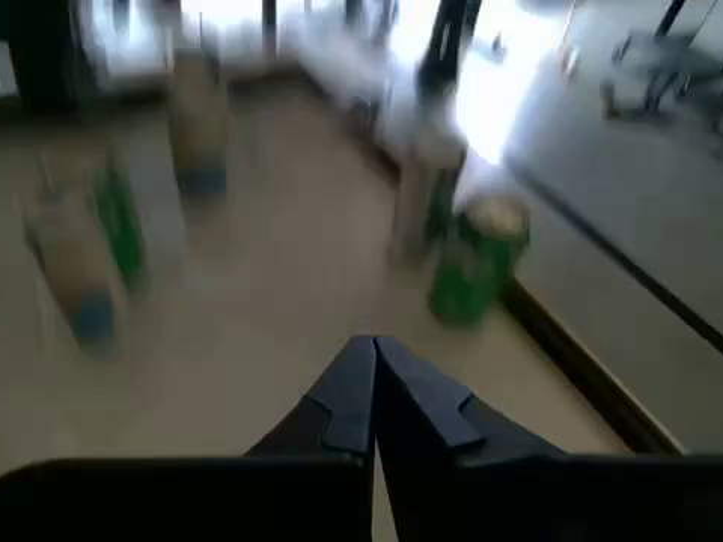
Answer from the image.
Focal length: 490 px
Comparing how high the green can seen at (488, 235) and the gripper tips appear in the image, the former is higher.
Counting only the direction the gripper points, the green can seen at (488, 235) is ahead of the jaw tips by 265 mm.
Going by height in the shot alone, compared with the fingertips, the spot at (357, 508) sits lower.
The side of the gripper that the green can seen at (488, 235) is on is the right.
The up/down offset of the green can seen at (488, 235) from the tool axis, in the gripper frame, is 50 mm down.
